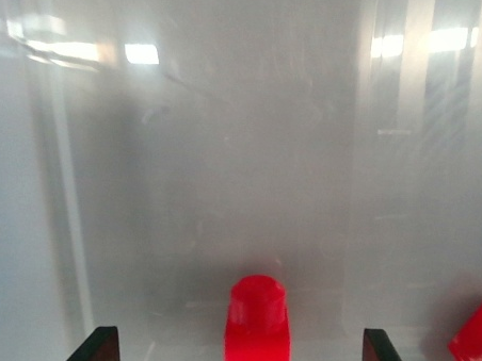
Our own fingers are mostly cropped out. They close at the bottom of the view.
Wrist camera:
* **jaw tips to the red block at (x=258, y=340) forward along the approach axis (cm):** 2.7
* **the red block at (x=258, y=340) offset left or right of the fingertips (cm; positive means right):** 0.6
